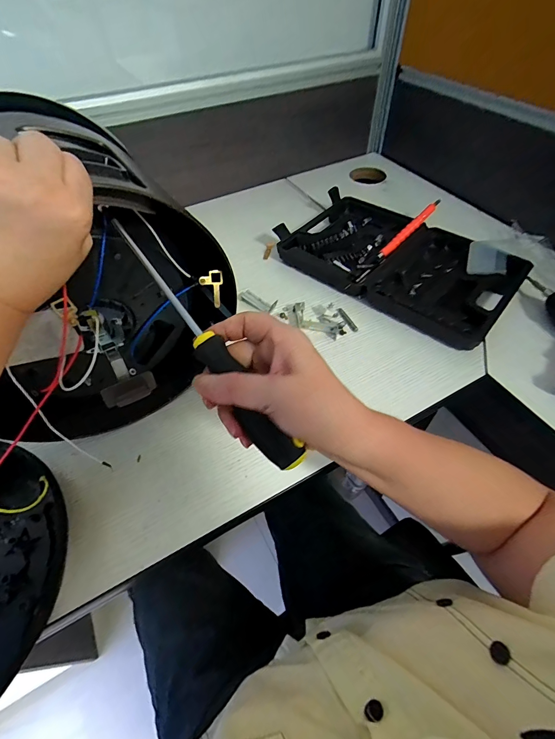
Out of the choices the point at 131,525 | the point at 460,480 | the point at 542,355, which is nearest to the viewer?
the point at 460,480

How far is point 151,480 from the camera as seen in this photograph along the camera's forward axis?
363 mm

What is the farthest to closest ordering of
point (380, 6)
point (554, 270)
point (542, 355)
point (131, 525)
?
point (380, 6), point (554, 270), point (542, 355), point (131, 525)

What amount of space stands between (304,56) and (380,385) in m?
0.687

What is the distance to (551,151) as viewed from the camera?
494 millimetres

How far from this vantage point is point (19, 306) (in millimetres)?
203

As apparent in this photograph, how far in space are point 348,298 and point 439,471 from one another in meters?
0.316

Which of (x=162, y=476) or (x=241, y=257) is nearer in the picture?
(x=162, y=476)

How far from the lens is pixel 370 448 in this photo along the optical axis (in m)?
0.218

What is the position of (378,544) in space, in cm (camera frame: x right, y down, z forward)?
(15.4, 26.7, 52.3)

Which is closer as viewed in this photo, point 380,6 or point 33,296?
point 33,296

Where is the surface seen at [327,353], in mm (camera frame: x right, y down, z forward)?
(65, -21, 445)

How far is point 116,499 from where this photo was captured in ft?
1.159

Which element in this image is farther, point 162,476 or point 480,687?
point 162,476

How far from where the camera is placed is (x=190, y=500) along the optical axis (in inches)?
13.93

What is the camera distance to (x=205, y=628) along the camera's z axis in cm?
47.0

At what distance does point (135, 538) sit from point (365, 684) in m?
0.226

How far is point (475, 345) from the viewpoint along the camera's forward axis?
0.435 m

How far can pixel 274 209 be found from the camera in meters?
0.699

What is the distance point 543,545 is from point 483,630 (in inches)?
3.09

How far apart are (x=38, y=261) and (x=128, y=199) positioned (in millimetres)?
90

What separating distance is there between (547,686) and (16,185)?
372mm

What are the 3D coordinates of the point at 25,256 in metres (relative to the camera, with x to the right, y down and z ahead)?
(-0.139, -0.062, 0.190)
